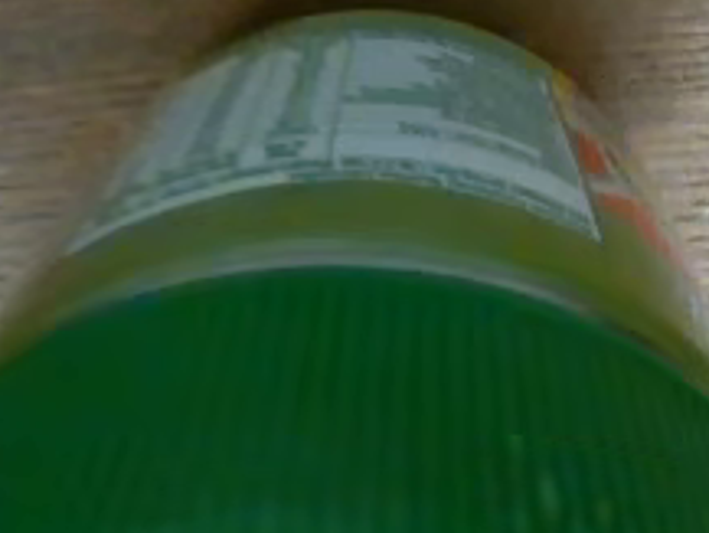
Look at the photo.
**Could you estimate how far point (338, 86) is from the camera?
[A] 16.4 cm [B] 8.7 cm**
[B] 8.7 cm

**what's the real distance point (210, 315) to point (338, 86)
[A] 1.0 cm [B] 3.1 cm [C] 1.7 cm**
[B] 3.1 cm

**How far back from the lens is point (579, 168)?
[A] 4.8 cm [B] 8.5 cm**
[B] 8.5 cm

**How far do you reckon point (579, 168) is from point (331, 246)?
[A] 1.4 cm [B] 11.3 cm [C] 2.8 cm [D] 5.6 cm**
[C] 2.8 cm

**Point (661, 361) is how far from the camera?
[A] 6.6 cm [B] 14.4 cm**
[A] 6.6 cm

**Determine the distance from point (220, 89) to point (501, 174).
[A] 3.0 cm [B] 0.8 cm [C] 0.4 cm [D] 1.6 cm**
[A] 3.0 cm

